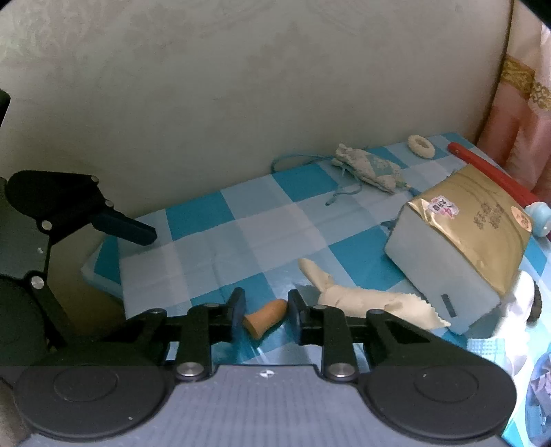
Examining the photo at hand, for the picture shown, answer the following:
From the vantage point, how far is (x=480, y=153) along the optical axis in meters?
0.315

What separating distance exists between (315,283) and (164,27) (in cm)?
20.1

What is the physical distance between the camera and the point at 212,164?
227 millimetres

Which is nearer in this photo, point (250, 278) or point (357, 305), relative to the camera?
point (357, 305)

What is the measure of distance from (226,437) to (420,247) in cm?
16.0

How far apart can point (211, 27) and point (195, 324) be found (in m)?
0.186

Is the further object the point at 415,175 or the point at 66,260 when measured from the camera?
the point at 415,175

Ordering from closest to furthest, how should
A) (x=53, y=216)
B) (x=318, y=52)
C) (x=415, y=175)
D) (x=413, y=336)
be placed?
(x=413, y=336) < (x=53, y=216) < (x=318, y=52) < (x=415, y=175)

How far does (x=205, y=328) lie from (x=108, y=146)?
0.166 metres

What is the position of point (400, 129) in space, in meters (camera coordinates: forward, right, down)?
(0.299, 0.183, -0.147)

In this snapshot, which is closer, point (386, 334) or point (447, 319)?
point (386, 334)

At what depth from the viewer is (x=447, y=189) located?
155 millimetres

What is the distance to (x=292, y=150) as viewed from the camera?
25.5 centimetres

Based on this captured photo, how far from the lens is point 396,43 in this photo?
0.636 ft

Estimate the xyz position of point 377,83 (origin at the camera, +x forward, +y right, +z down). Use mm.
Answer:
(229, 121, -169)

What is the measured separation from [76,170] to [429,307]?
27.2cm

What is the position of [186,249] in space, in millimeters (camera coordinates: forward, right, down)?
(195, -65, 11)

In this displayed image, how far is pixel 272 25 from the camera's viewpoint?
149 mm

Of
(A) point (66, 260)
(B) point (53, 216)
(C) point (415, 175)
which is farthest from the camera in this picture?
(C) point (415, 175)

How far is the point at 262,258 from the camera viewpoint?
0.623 feet

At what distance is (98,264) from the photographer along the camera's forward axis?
21.5 cm

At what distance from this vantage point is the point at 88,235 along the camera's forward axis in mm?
203

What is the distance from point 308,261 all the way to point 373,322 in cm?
8.1
